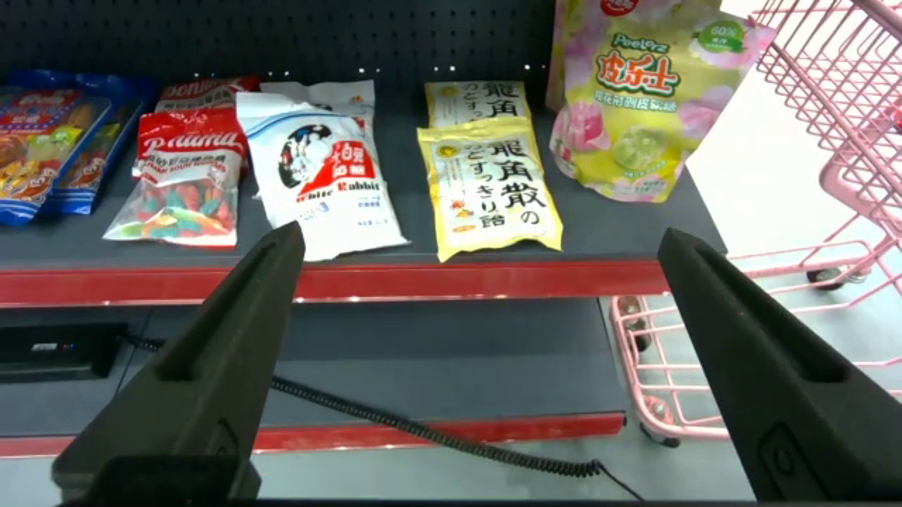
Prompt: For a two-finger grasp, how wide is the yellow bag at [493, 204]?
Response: Width-wise, the yellow bag at [493, 204] comes in at 11.9 centimeters.

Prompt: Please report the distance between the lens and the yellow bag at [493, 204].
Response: The yellow bag at [493, 204] lies at roughly 46.8 centimeters from the camera.

